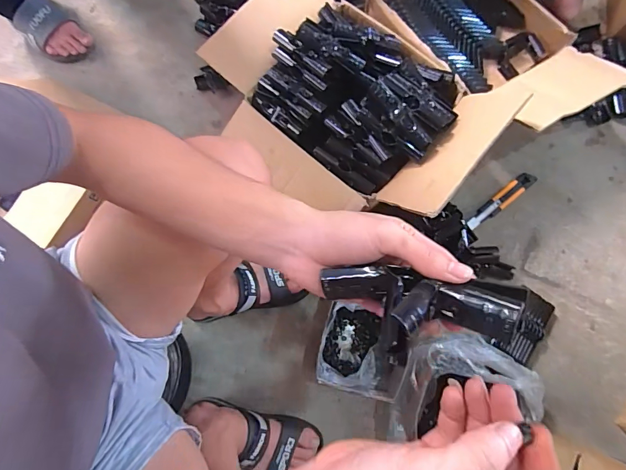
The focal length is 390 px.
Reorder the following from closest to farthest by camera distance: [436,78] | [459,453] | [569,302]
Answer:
1. [459,453]
2. [436,78]
3. [569,302]

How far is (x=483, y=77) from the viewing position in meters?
0.82

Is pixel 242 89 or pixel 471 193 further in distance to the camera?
pixel 471 193

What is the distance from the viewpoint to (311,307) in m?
0.78

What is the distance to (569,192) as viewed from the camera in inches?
32.33

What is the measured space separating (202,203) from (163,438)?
35.7cm

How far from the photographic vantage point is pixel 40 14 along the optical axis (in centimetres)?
85.0

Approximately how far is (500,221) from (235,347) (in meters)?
0.59

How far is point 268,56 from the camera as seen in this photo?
73.2 cm

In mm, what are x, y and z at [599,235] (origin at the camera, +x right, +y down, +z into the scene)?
(584, 2, 799)

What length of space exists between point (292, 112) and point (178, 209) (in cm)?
45.0

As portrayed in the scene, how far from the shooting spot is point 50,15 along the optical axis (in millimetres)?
873

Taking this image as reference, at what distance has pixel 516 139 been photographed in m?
0.84

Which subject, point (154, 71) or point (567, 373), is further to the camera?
point (154, 71)

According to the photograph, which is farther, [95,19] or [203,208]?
[95,19]

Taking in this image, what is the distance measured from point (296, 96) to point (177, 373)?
57.7 cm

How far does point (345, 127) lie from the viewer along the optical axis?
692 millimetres

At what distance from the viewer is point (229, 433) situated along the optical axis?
61.8 cm

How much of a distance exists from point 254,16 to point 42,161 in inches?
22.24

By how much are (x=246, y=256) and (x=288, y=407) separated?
0.51 metres

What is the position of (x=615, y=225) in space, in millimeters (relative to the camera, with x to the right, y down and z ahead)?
(621, -20, 804)

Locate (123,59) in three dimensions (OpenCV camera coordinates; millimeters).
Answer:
(-435, -403, 902)

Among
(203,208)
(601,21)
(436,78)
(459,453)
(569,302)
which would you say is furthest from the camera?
(601,21)
